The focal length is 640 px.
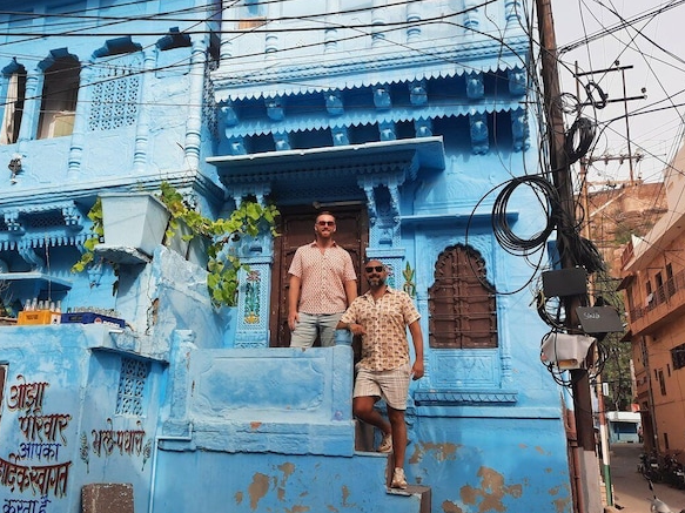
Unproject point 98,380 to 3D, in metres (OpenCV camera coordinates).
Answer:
(-2.15, 1.10, 5.53)

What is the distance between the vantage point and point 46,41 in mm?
9061

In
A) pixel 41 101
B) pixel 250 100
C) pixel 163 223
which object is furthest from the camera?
pixel 41 101

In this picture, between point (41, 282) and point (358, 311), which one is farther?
point (41, 282)

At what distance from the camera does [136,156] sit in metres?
8.16

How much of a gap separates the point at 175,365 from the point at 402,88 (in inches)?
161

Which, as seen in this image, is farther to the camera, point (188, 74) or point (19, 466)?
point (188, 74)

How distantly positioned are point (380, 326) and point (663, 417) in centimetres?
2775

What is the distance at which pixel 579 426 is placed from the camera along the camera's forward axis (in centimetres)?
604

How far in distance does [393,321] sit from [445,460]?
6.21ft

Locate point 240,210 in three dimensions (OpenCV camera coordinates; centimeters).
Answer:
(-123, -55, 764)

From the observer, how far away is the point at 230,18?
8383 millimetres

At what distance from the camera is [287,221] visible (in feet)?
26.9

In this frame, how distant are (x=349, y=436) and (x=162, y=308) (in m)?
2.24

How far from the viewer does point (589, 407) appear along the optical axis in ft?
20.0

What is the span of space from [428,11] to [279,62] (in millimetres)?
1929

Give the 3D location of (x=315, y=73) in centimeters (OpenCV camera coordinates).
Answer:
(-33, -221, 771)

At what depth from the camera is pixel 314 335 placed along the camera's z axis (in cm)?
637

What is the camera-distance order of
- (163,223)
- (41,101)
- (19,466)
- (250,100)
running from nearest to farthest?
(19,466)
(163,223)
(250,100)
(41,101)

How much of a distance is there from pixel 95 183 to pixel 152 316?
280 cm

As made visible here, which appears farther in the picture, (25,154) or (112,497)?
(25,154)

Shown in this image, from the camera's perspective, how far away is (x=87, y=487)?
5305 millimetres

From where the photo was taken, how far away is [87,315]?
5.68m
